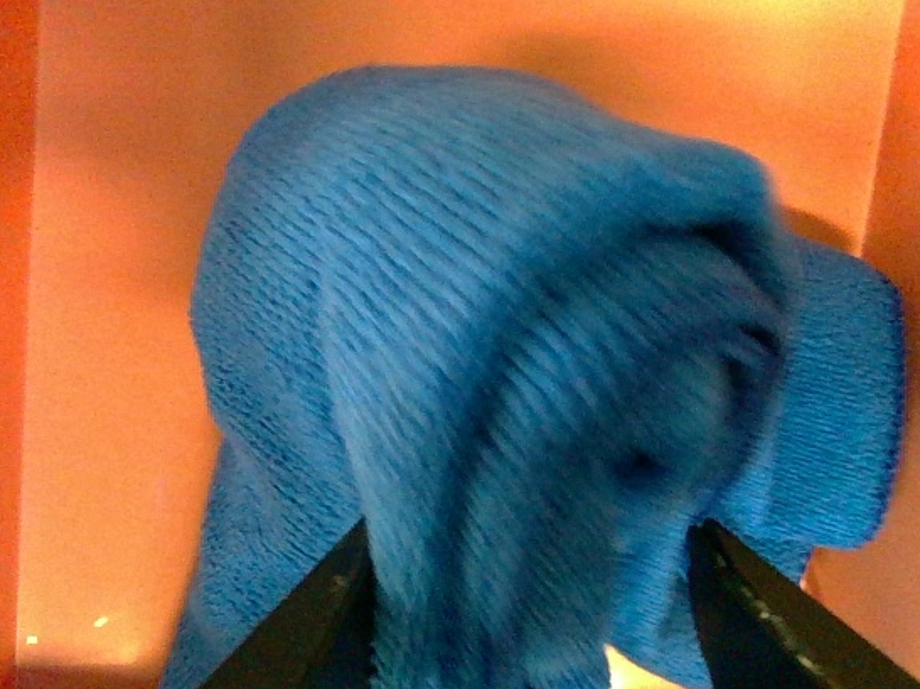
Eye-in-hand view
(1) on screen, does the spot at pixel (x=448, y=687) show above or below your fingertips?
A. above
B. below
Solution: B
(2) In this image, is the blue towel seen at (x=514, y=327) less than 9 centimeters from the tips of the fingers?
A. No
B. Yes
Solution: B
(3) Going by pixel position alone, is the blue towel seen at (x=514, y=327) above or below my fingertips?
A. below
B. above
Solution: B
